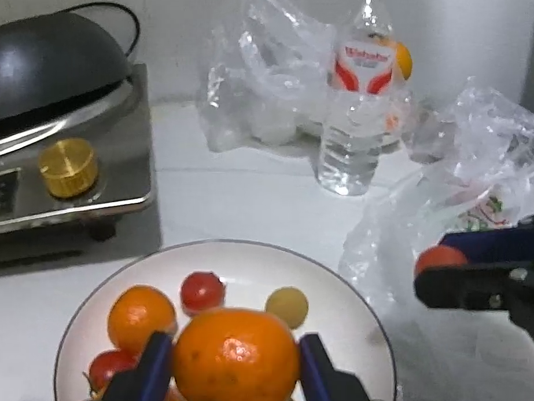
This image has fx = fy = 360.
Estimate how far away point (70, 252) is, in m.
0.276
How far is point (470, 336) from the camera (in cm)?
20.8
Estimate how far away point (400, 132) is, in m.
0.428
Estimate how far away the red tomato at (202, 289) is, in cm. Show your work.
Physical size ≈ 2.8 cm
Edge pixels: (180, 298), (223, 283)
Apparent size = √((223 - 180)² + (298 - 283)²) = 46 px
Depth = focal length · physical size / apparent size = 360 · 2.8 / 46 = 21.9 cm
